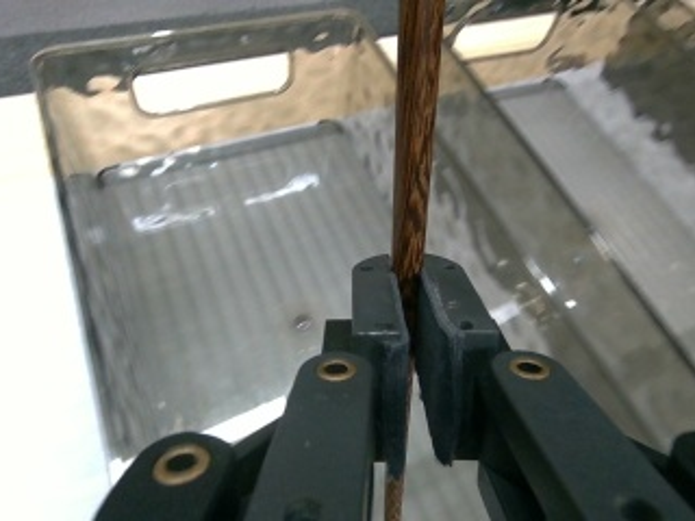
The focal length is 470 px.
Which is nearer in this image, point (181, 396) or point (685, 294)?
point (181, 396)

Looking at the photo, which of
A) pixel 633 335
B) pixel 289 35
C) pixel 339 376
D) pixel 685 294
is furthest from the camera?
pixel 685 294

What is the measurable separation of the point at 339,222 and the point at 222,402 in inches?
4.51

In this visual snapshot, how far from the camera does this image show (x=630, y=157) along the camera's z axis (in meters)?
0.33

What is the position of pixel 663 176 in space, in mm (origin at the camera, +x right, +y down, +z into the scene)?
(212, -56, 307)

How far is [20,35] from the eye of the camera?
1254 millimetres

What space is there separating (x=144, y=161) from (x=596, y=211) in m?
0.28

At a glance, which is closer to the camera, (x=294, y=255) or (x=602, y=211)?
(x=294, y=255)

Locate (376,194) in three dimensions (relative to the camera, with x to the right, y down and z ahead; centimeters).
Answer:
(1.8, -4.0, 28.2)

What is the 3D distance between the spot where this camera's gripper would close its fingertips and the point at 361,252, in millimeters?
148

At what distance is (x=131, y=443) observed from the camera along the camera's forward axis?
0.15 m

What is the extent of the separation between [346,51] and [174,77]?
0.304ft

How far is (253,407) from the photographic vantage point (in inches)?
8.32

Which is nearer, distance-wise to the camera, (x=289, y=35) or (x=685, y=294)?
(x=289, y=35)

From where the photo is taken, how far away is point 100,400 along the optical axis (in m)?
0.14

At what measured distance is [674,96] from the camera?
0.29 meters

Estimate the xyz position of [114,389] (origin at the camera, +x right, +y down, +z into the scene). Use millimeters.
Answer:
(-73, 41, 150)

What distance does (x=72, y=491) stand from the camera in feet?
0.62

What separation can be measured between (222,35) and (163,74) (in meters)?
0.04

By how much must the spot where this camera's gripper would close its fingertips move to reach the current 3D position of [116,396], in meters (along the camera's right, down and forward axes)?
(-0.086, 0.035, 0.036)

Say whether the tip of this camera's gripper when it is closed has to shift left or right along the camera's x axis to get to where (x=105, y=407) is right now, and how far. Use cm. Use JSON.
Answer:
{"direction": "left", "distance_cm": 8.2}

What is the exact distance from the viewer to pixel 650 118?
0.999 feet

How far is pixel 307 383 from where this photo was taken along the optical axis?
68 millimetres

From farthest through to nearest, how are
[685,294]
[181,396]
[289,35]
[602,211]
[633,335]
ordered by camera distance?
[602,211] > [685,294] > [289,35] > [181,396] > [633,335]

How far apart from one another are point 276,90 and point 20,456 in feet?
0.70

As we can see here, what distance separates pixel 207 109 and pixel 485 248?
171 millimetres

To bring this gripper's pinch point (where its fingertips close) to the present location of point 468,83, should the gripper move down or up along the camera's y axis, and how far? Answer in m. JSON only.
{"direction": "up", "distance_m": 0.098}
